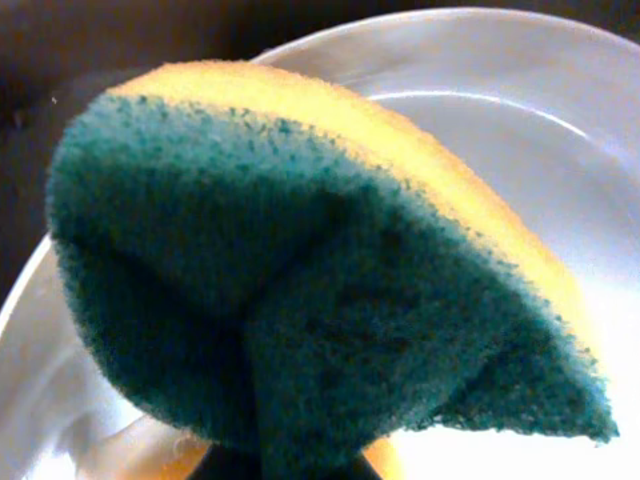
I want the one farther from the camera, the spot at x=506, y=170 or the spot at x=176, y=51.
spot at x=506, y=170
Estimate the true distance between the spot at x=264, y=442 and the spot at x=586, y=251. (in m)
0.099
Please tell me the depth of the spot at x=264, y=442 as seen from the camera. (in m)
0.063
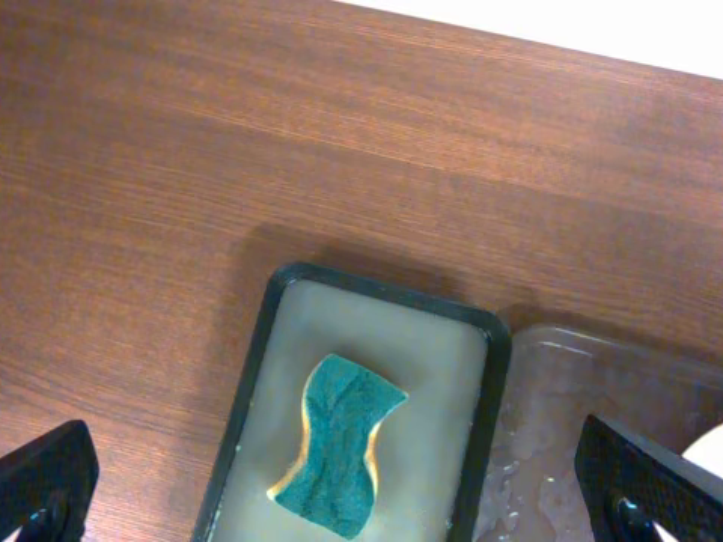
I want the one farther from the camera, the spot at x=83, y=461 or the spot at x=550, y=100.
spot at x=550, y=100
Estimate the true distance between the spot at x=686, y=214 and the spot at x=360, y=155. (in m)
0.294
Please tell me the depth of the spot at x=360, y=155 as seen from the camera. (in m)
0.441
